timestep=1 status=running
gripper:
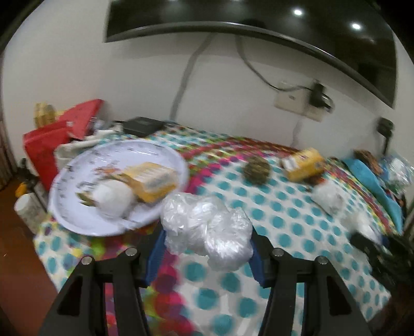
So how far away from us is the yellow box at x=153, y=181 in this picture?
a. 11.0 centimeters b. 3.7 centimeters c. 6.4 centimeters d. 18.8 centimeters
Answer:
d
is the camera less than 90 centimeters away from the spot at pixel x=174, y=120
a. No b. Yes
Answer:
b
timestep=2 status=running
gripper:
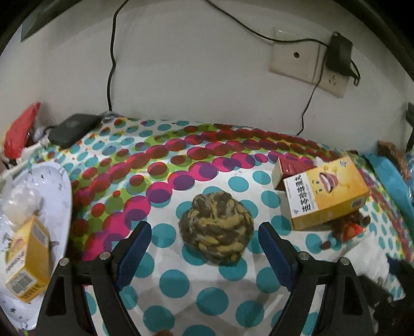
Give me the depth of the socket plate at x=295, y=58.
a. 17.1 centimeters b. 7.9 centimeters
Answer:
a
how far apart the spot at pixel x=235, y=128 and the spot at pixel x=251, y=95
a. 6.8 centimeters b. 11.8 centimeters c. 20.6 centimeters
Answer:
a
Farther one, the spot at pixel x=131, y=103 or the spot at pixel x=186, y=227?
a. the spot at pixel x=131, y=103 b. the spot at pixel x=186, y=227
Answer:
a
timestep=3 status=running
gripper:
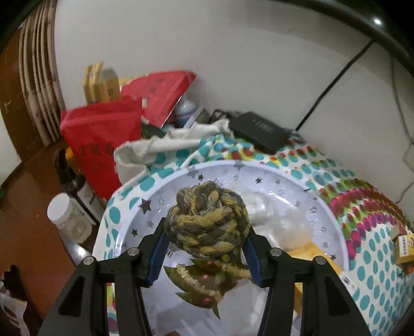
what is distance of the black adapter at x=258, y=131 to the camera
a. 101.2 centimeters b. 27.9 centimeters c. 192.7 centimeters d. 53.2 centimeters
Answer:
b
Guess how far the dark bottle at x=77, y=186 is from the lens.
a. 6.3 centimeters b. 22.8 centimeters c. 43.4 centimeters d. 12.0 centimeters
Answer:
b
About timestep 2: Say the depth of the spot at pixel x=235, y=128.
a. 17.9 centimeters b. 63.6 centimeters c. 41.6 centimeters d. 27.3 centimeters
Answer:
d
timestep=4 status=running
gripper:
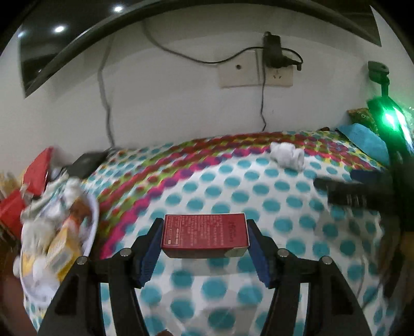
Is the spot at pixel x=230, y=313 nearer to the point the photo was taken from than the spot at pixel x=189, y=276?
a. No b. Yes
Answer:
b
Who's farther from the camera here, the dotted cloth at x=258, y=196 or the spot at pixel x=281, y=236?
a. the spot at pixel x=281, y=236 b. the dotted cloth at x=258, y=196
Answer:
b
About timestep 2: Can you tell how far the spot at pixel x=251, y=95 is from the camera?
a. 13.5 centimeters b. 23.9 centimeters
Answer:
b
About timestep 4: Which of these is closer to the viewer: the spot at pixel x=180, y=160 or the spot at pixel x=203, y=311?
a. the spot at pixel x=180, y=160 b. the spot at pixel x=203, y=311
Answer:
b
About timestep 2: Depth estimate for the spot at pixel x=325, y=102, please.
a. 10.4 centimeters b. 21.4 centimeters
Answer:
b
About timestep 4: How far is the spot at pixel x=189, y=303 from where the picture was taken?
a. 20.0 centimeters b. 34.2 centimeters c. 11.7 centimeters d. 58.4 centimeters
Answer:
c
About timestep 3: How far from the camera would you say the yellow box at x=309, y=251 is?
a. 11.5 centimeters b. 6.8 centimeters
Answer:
a
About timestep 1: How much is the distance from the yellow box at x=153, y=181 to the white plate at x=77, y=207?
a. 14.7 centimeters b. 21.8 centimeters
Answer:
a
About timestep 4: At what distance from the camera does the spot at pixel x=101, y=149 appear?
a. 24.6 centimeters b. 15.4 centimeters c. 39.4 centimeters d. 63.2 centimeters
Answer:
c
